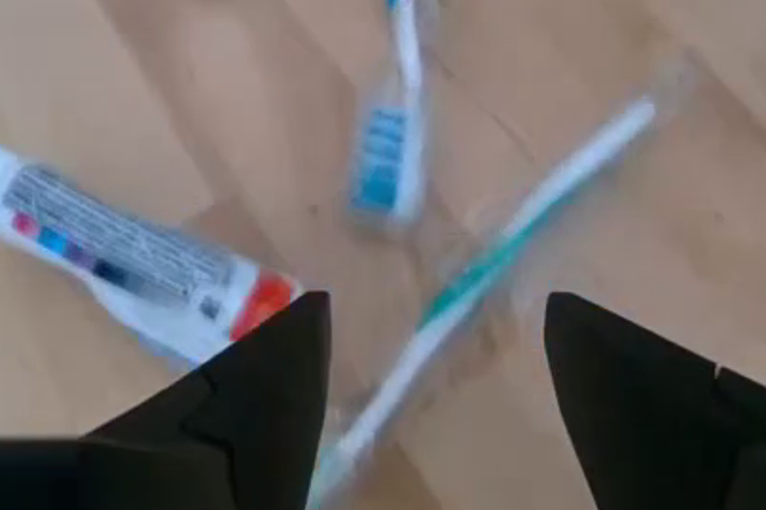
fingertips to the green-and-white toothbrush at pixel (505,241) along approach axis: 6.0 centimeters
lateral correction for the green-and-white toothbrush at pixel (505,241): right
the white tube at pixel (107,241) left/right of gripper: left
